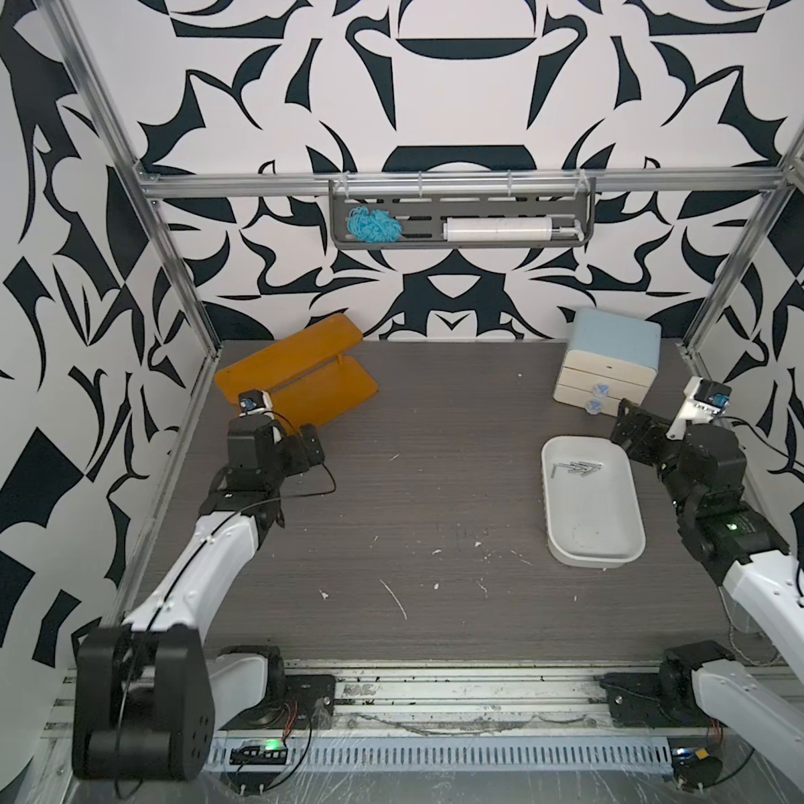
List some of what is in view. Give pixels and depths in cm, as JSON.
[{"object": "white roll in rack", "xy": [454, 229], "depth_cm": 91.7}, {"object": "teal scrubber ball", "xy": [365, 222], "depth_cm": 92.1}]
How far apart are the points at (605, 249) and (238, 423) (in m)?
0.82
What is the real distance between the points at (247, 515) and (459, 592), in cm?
42.1
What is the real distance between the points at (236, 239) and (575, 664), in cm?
100.6
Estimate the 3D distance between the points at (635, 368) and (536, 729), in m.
0.63
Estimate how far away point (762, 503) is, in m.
1.01
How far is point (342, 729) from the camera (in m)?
0.73
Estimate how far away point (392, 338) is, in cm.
124.9
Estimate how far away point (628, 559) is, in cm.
82.5
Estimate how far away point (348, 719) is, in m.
0.73
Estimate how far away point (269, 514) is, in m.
0.64
